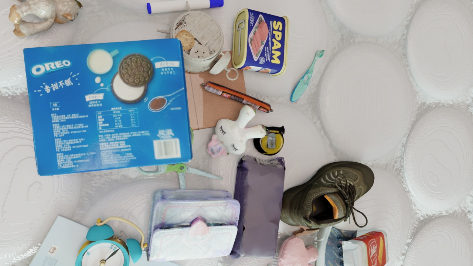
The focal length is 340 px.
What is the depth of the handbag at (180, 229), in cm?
61.6
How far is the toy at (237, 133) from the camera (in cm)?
64.4
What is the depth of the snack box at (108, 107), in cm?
54.1
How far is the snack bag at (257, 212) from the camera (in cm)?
66.7
